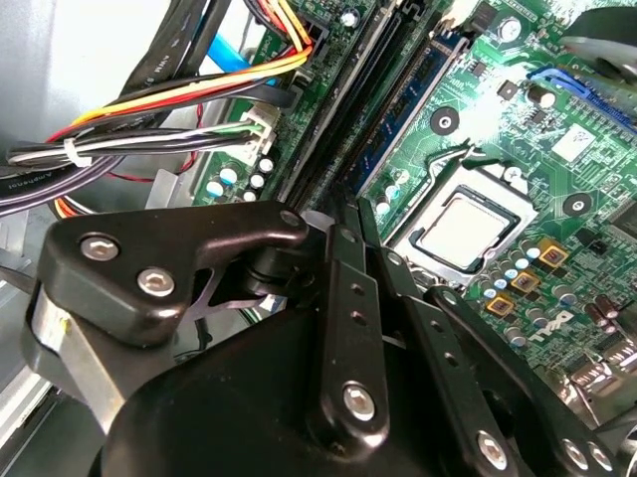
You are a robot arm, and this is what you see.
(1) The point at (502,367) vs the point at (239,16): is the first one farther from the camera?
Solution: no
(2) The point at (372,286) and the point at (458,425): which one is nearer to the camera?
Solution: the point at (458,425)
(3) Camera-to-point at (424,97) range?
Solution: 5.8 in
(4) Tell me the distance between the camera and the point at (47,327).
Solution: 3.0 in
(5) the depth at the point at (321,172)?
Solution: 6.9 in
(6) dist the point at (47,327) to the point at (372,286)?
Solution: 2.8 in
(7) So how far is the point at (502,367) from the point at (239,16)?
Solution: 6.1 in
